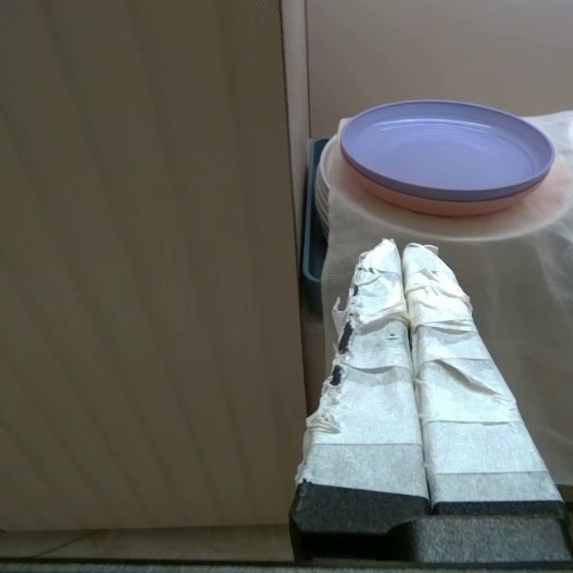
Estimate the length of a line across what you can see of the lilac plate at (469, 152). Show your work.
True size ≈ 19.9 cm
Endpoints: (341, 143), (554, 158)
Size in pixels = √((554 − 341)² + (158 − 143)²) = 214 px
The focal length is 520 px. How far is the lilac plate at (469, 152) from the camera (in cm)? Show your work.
Distance from the camera = focal length × true size / size in pixels = 520 × 19.9 / 214 = 48.4 cm
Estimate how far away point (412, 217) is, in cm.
44.1
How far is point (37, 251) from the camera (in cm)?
36.8
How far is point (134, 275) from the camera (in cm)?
38.4
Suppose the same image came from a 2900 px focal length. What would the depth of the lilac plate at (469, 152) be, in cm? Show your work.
Distance from the camera = focal length × true size / size in pixels = 2900 × 19.9 / 214 = 269.7 cm
